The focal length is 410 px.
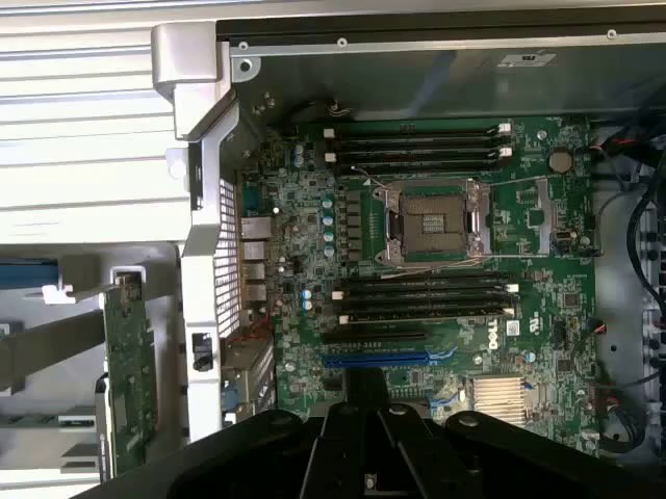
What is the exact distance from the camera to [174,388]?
14.84 inches

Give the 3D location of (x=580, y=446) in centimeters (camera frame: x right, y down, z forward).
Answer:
(21.9, 17.0, 35.7)

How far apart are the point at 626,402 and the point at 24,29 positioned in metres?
0.641

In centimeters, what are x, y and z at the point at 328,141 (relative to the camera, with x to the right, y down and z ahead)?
(-0.3, -9.5, 34.4)

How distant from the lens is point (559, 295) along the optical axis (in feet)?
1.167

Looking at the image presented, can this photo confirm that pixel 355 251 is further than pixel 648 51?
Yes

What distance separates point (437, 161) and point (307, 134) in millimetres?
115

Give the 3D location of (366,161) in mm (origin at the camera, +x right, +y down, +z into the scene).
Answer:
(30, -80, 352)

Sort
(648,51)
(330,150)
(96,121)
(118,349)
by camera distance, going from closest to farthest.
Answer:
(648,51), (118,349), (330,150), (96,121)

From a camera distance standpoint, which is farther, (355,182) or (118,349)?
(355,182)

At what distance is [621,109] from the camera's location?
0.341 metres

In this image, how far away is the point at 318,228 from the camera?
1.166ft

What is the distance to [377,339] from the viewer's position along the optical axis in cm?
35.2

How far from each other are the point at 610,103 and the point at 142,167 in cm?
40.6

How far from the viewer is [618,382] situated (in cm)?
36.7

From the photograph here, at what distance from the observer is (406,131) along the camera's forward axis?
353 millimetres

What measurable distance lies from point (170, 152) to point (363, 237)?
0.595ft

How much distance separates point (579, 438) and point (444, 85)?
32.1 cm

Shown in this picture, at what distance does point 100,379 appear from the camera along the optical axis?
0.995 feet

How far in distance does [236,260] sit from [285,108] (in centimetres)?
12.1

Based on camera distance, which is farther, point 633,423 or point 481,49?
point 633,423

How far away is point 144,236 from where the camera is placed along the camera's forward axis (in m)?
0.378

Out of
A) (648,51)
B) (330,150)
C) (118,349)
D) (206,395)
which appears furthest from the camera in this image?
(330,150)
